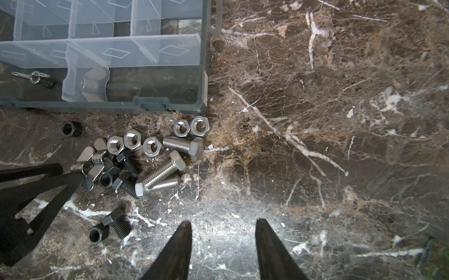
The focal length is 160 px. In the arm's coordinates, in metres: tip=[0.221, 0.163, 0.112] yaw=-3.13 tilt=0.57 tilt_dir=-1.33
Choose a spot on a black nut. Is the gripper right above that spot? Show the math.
Black nut: pixel (72, 128)
Spot straight below the gripper: (235, 189)
Offset right in the image: about -0.221 m
Offset up in the image: about 0.075 m
Image right, in the arm's axes = (cos(yaw), sin(yaw)) = (cos(-3.13), sin(-3.13)) = (-1.000, -0.012)
Image up, in the arm's axes = (-sin(yaw), cos(yaw)) = (0.012, -1.000)
Move = offset right * image right + offset up * image up = -0.221 * (-1.000, -0.012) + 0.075 * (0.012, -1.000) = (0.222, -0.072) m
Target = tip + move = (0.221, 0.163) + (0.222, -0.072) = (0.443, 0.091) m
Length of the move = sqrt(0.222^2 + (-0.072)^2) = 0.233 m
Lined up (within 0.02 m)? 0.233 >= 0.02, so no
